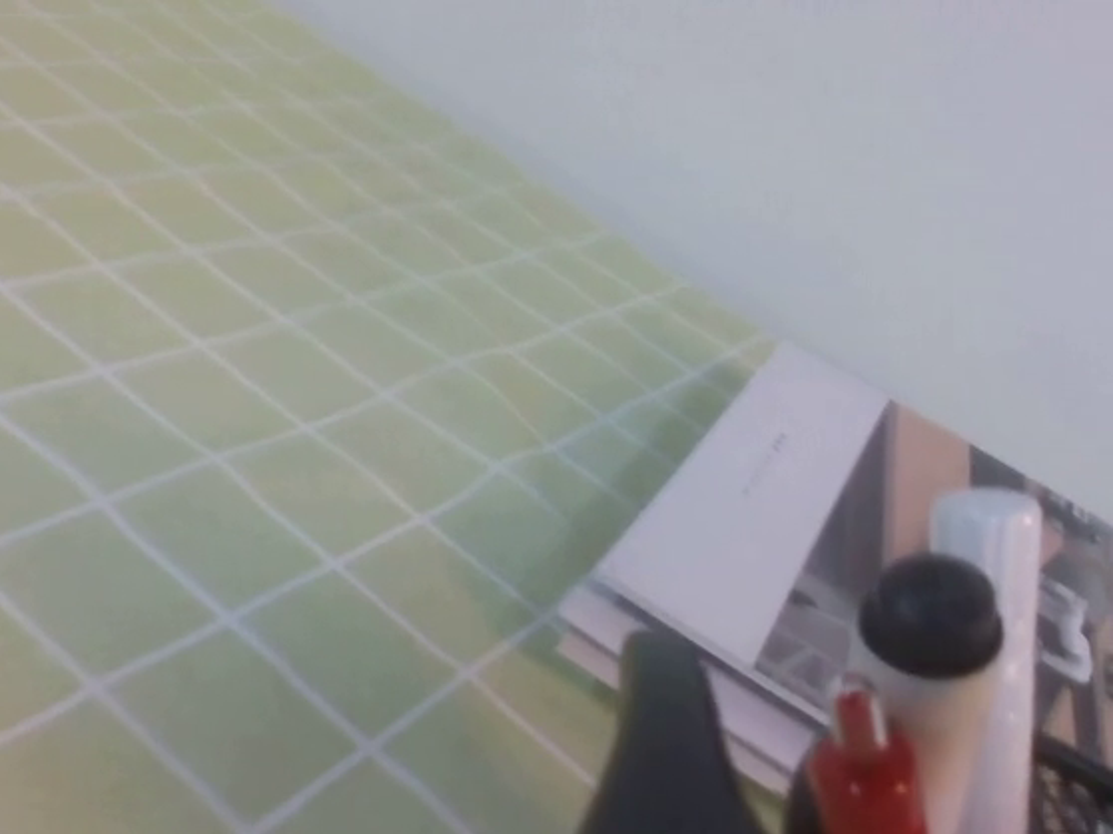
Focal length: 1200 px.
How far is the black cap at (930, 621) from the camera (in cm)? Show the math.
True span ≈ 1.5 cm
Edge pixels: (930, 553), (930, 679)
Span in the image = 679 − 553 = 126 px
Distance from the camera = focal length × true span / span in the image = 1200 × 1.5 / 126 = 14.3 cm
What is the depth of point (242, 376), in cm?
37.9
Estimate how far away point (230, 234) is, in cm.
44.9
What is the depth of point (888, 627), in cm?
14.0
